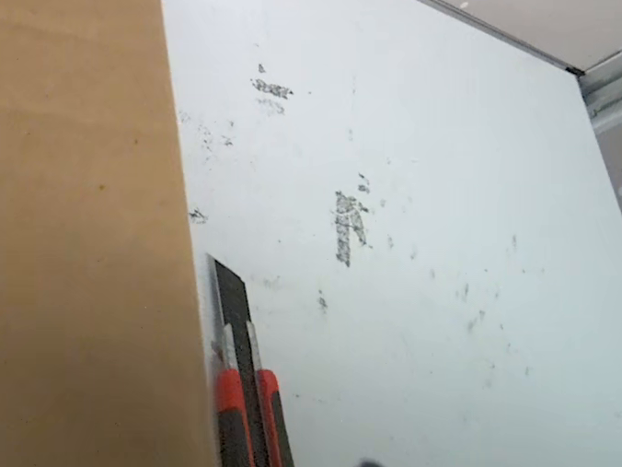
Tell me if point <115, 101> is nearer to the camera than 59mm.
nope

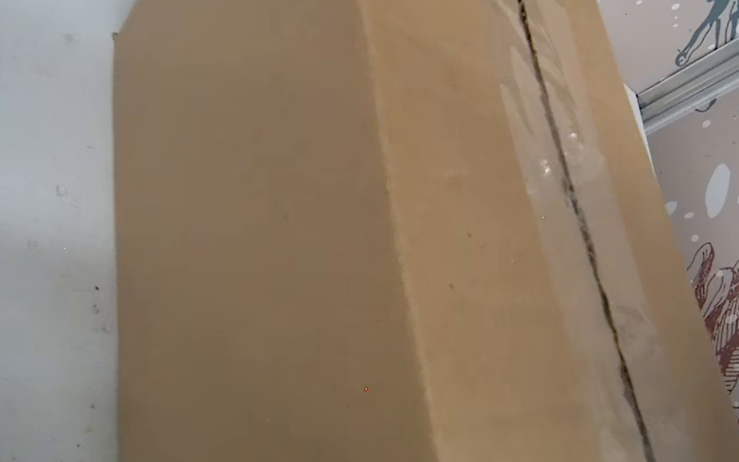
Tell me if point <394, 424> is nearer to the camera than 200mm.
yep

